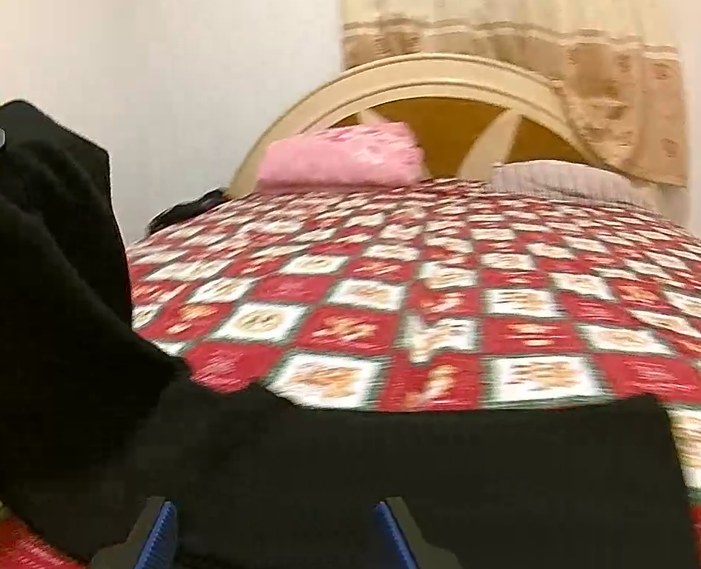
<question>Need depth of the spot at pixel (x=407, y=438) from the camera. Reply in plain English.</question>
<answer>The spot at pixel (x=407, y=438) sits about 23.8 cm away.</answer>
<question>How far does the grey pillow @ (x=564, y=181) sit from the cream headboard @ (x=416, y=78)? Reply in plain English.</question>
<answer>About 73.4 cm apart.</answer>
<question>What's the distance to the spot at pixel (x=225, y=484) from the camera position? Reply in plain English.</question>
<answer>21.3 cm.</answer>
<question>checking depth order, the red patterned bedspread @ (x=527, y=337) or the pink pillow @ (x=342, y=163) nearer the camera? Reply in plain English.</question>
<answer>The red patterned bedspread sits closer.</answer>
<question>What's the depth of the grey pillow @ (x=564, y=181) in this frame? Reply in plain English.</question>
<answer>It's about 146.0 cm away.</answer>
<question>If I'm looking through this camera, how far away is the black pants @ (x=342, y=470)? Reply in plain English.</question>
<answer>22.1 cm.</answer>
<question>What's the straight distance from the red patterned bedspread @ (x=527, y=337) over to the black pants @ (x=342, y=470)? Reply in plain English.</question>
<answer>Straight line: 24.8 cm.</answer>
